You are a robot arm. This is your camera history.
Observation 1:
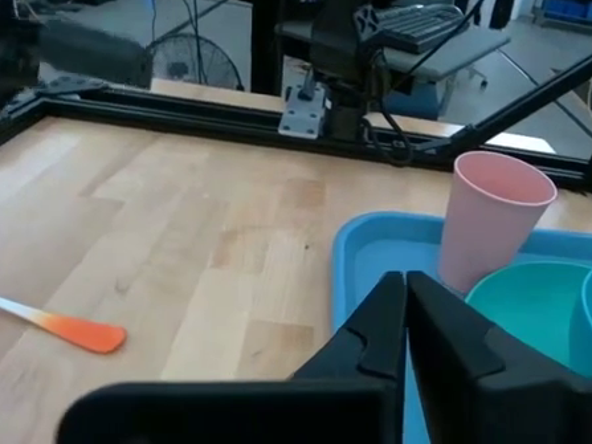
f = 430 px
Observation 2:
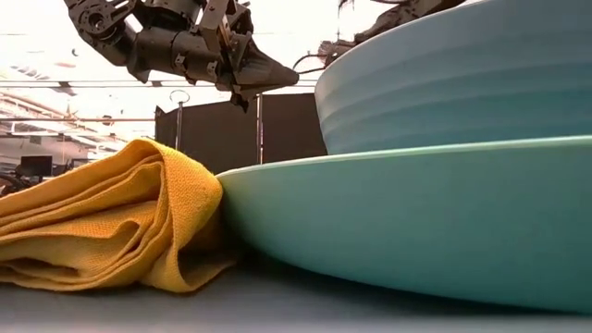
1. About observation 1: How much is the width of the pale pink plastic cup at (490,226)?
7 centimetres
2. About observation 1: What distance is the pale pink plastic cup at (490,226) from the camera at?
33 centimetres
